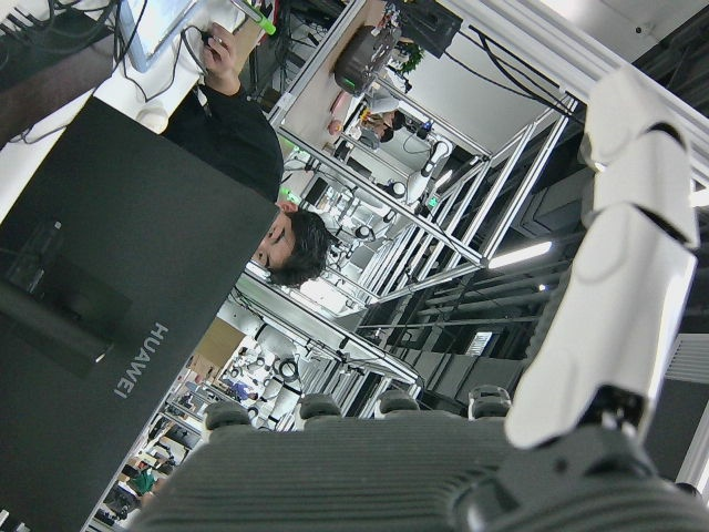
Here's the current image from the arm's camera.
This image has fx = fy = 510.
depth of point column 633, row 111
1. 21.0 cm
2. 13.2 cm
2
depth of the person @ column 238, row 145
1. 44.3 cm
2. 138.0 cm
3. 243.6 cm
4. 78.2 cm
2
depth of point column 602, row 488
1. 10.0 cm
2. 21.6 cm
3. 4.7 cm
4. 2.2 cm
1
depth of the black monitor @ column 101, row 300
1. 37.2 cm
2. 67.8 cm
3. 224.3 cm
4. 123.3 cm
2
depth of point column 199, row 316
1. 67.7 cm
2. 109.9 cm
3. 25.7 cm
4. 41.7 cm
1
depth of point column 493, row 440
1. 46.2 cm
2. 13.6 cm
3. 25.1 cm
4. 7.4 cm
2
